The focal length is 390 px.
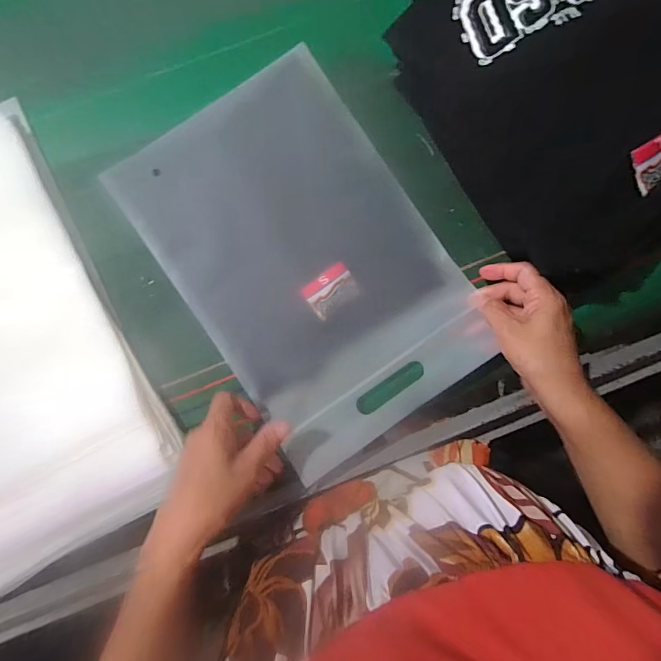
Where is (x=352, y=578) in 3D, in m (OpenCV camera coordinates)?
(0.015, 0.172, 0.268)

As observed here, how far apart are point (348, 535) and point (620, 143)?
0.434m

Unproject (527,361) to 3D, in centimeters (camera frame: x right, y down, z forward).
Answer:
(16.4, 2.6, 32.1)

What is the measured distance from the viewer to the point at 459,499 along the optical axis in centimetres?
28.7

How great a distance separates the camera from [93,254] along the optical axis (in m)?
0.382

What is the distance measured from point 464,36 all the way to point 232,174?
0.241 metres

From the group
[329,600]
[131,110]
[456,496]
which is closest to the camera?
[329,600]

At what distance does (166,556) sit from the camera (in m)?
0.271

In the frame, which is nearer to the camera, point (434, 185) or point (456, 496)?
point (456, 496)

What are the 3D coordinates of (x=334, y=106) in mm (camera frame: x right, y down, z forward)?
(4, -221, 379)

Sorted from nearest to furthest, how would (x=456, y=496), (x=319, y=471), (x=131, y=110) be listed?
1. (x=456, y=496)
2. (x=319, y=471)
3. (x=131, y=110)

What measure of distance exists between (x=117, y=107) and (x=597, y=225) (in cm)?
51.4

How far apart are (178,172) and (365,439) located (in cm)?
32.4

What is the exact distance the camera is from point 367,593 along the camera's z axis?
0.251 m

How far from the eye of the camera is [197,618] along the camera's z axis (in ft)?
1.150

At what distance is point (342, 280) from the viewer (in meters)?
0.374

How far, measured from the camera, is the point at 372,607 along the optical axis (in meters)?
0.241

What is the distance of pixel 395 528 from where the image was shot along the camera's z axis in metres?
0.290

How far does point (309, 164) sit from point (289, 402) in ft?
0.761

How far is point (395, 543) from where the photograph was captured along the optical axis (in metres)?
0.278

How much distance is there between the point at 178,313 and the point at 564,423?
0.369 meters
